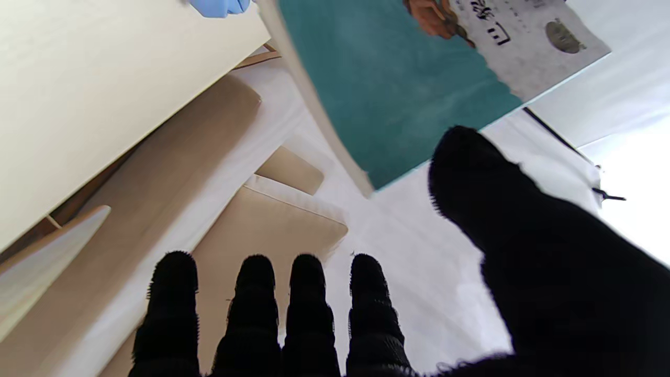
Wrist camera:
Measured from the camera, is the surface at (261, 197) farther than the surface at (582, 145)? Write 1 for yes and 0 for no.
0
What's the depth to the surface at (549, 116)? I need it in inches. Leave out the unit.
43.3
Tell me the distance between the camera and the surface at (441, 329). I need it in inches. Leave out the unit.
21.2
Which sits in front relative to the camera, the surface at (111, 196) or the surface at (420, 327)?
surface at (111, 196)
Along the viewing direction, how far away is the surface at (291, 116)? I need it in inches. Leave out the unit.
25.1
